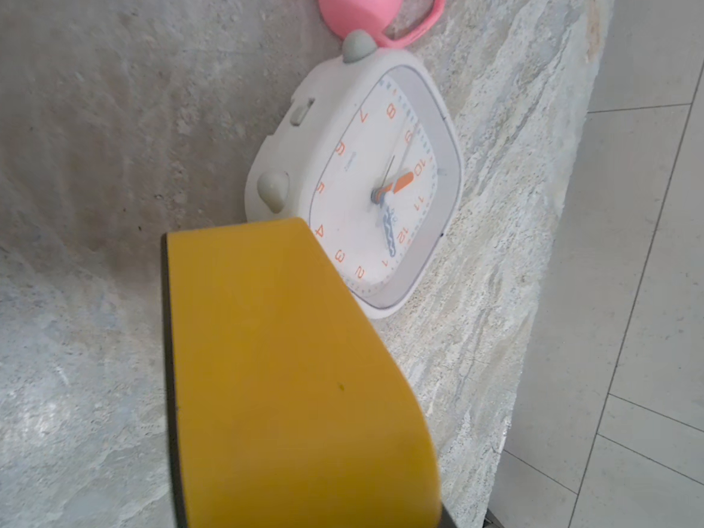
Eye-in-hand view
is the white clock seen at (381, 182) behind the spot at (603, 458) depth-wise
No.
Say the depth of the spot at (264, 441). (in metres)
Close to 0.066 metres.
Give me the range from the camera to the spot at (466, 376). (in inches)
About 12.0 inches from the camera.
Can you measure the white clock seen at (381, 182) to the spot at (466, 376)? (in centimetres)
That's roughly 17.3 centimetres.
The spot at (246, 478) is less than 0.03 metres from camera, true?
No.
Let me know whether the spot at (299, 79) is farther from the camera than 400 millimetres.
No.
